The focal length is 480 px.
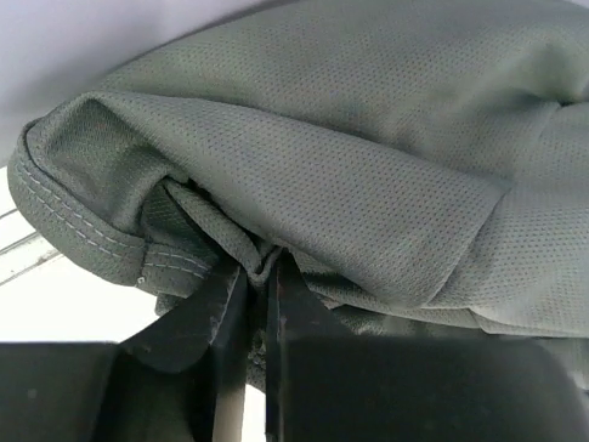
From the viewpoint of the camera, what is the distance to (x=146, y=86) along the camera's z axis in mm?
124

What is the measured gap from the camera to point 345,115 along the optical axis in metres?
0.126

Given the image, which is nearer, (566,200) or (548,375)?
(548,375)

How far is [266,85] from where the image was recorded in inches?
4.83

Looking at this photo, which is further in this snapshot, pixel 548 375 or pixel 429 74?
pixel 429 74

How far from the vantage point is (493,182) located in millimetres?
126

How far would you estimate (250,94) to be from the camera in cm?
12.3

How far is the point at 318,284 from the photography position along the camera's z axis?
12.6cm

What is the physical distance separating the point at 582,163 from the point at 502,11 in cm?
5.0

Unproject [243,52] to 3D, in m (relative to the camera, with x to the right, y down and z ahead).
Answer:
(-0.014, -0.044, 0.123)

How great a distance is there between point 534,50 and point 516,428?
0.135m

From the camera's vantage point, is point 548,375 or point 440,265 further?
point 440,265

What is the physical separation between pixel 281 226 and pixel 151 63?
0.056m

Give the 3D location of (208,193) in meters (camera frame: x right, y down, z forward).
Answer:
(-0.023, -0.007, 0.126)

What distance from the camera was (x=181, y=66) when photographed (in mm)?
122

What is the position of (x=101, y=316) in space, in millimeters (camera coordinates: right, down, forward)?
(-57, 28, 139)

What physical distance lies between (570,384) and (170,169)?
10.7 cm

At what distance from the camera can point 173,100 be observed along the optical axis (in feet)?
0.381

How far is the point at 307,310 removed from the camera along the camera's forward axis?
9.5 centimetres

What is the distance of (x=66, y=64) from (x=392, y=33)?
0.087 meters
